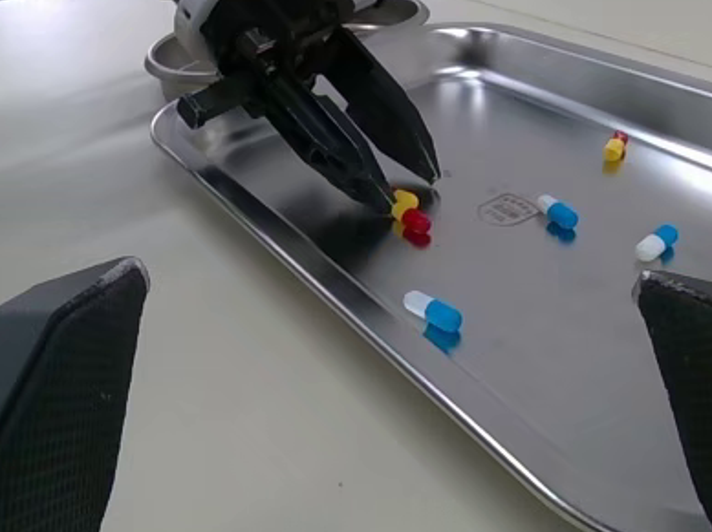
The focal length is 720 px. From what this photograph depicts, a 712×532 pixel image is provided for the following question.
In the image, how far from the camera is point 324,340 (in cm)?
22.7

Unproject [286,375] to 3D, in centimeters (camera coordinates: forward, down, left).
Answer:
(21.6, 3.3, 2.1)

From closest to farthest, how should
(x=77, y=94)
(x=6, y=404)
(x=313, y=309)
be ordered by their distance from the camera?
(x=6, y=404)
(x=313, y=309)
(x=77, y=94)

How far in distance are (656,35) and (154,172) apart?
1.021 ft

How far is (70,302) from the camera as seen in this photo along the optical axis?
0.08 m

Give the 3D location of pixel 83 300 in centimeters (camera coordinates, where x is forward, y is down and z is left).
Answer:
(7.9, 0.4, 3.1)

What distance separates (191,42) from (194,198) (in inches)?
2.55

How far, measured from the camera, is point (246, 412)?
0.672 ft

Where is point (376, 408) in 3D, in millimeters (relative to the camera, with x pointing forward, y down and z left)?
(202, 40, -5)

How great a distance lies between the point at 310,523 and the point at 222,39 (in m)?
0.19

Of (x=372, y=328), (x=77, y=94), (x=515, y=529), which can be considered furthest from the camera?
(x=77, y=94)

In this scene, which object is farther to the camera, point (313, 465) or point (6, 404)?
point (313, 465)

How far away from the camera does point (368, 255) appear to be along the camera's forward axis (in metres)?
0.26

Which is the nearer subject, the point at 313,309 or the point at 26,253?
the point at 313,309

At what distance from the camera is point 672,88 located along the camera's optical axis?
308 millimetres

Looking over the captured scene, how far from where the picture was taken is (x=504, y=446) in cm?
15.7

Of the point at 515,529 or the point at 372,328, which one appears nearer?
the point at 515,529

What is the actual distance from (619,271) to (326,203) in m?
0.12

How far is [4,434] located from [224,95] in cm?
23.3

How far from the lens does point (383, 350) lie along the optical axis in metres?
0.19

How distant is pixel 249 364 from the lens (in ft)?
0.72

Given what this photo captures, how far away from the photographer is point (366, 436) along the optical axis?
0.19 meters

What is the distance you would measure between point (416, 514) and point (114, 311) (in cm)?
11.1
